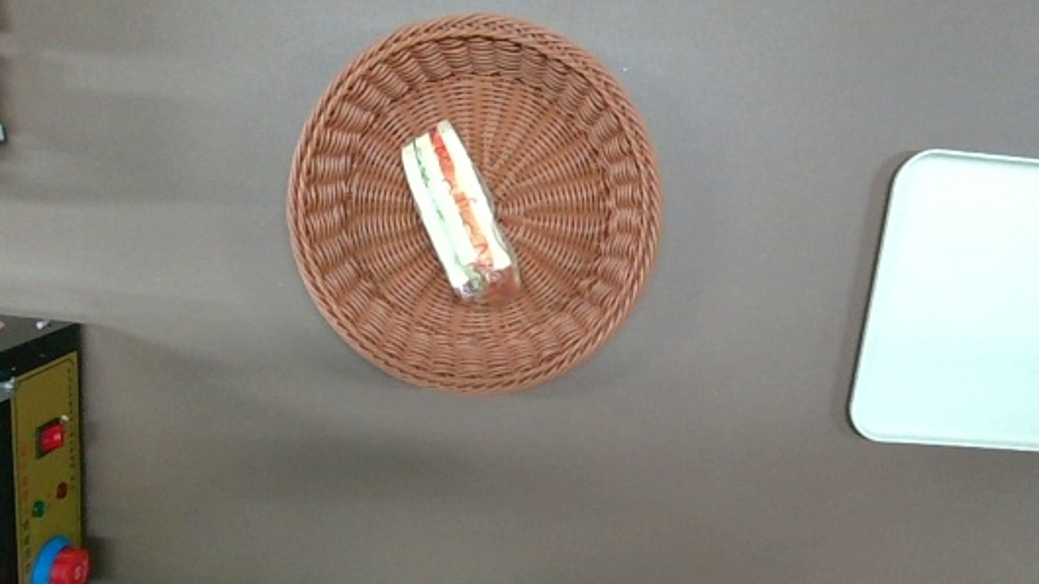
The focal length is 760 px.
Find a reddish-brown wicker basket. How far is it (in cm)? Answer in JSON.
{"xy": [342, 271], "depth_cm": 63.1}
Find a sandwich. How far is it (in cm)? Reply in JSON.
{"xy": [459, 212], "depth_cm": 55.6}
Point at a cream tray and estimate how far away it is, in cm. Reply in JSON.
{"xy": [1008, 300], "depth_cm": 69.4}
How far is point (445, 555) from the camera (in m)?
0.73
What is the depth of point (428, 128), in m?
0.62
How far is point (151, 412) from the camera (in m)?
0.68
